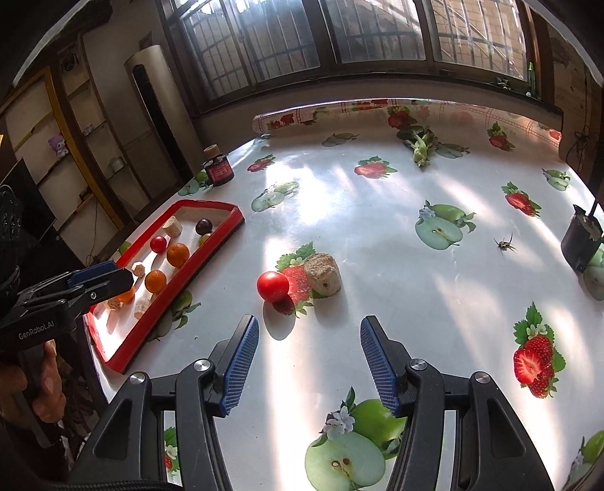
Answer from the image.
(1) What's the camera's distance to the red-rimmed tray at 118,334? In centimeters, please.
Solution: 24.9
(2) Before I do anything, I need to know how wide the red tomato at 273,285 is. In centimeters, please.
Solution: 3.2
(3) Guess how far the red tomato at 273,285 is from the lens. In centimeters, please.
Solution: 22.2
